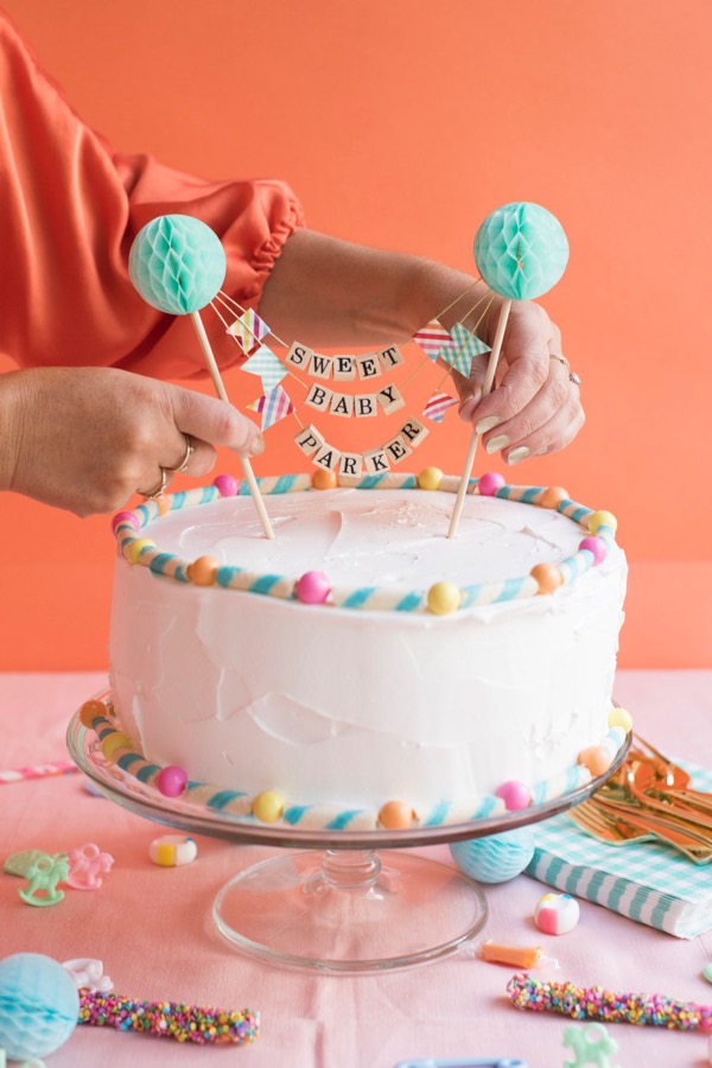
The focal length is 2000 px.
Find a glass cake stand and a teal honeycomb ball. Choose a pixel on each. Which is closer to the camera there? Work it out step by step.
Glass cake stand: at (332, 878), depth ≈ 100.7 cm
Teal honeycomb ball: at (177, 264), depth ≈ 89.6 cm
Depths: 89.6 < 100.7
Closer to the camera: teal honeycomb ball
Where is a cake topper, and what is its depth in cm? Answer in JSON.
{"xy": [514, 277], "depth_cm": 89.2}
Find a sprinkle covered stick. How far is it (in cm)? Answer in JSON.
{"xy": [170, 1018], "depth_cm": 88.4}
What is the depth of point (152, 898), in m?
1.015
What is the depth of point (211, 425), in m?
0.906
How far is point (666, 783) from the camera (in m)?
1.095
